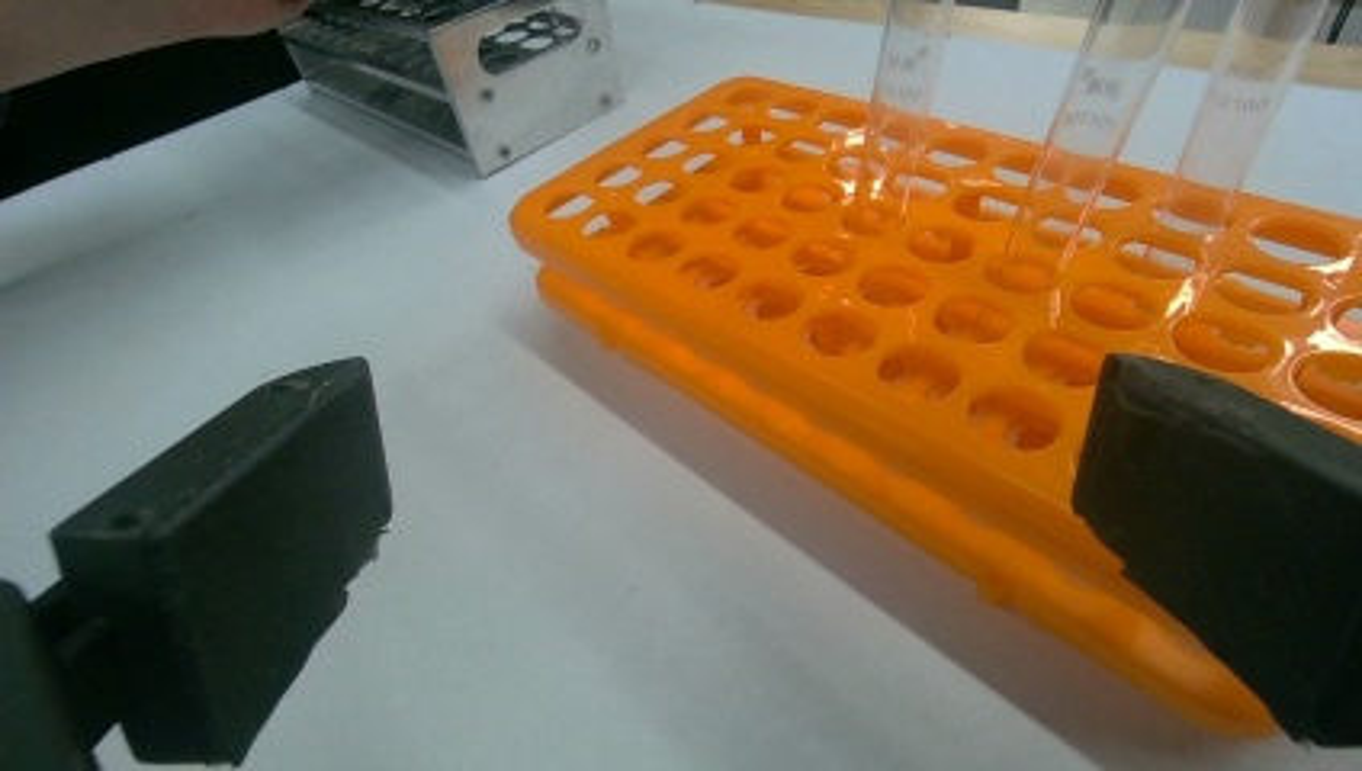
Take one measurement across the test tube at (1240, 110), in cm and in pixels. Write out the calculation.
Actual size ≈ 1.4 cm
Endpoints: (1206, 97), (1271, 123)
Apparent size = √((1271 − 1206)² + (123 − 97)²) = 70 px
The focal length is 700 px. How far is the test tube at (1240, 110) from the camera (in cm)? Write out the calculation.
Distance from the camera = focal length × actual size ÷ apparent size = 700 × 1.4 ÷ 70 = 14.0 cm
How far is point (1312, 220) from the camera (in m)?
0.171
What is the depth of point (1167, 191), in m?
0.181
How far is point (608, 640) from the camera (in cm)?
17.5
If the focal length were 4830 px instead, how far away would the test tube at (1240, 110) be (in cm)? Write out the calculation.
Distance from the camera = focal length × actual size ÷ apparent size = 4830 × 1.4 ÷ 70 = 96.6 cm
